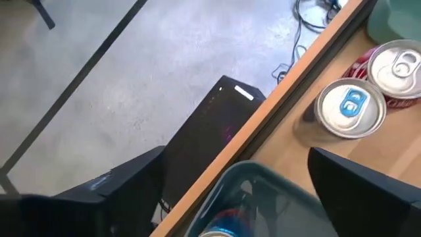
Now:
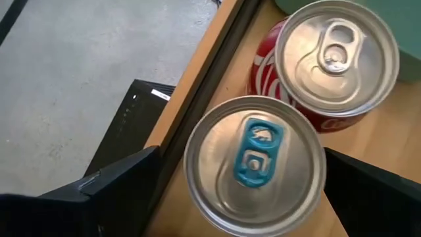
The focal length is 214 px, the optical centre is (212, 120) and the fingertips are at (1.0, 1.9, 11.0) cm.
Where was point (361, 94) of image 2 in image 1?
[414, 89]
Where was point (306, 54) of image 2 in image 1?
[385, 66]
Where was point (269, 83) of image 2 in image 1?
[361, 77]
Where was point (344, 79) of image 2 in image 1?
[405, 80]
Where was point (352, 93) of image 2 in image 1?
[409, 88]
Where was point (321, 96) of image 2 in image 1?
[390, 87]
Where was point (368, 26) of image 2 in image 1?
out of view
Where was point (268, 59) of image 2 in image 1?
[363, 65]
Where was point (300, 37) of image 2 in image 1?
[384, 57]
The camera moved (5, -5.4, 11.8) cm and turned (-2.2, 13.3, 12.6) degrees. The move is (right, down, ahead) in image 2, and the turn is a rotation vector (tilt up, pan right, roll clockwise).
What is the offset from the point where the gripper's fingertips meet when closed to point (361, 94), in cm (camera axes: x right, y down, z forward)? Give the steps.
In image 1: (414, 89)
Lens distortion: small
Without the rotation = (414, 89) rotated by (2.2, -13.3, -12.6) degrees = (327, 54)
Shift in y = 54 - 94 = -40 px
Pixels from centre = 54 - 120 = -66 px
Depth = (focal length * move down - pixels from centre * move ahead) / shift = (214 * (-5.4) - (-66) * 11.8) / (-40) = (-1155.6 - (-778.8)) / (-40) = -376.8 / (-40) = 9.4 cm
Right of the camera = (x - centre x) * depth / focal length = (361 - 212) * 9.4 / 214 = 6.5 cm
Down from the camera = (y - centre y) * depth / focal length = (94 - 120) * 9.4 / 214 = -1.1 cm
Offset = (right, down, depth) - fingertips = (6.5, -1.1, 9.4) - (1.0, 1.9, 11.0) = (5.5, -3.0, -1.6) cm
Between the fingers? no
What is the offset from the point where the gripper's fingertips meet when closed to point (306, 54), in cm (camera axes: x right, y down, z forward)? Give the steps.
In image 1: (385, 66)
Lens distortion: small, but the point shifts too little to triangulate reliably
Estimated depth ≈ 9.4 cm
Right of the camera = (x - centre x) * depth / focal length = (306 - 212) * 9.4 / 214 = 4.1 cm
Down from the camera = (y - centre y) * depth / focal length = (54 - 120) * 9.4 / 214 = -2.9 cm
Offset = (right, down, depth) - fingertips = (4.1, -2.9, 9.4) - (1.0, 1.9, 11.0) = (3.1, -4.8, -1.6) cm
Between the fingers? no
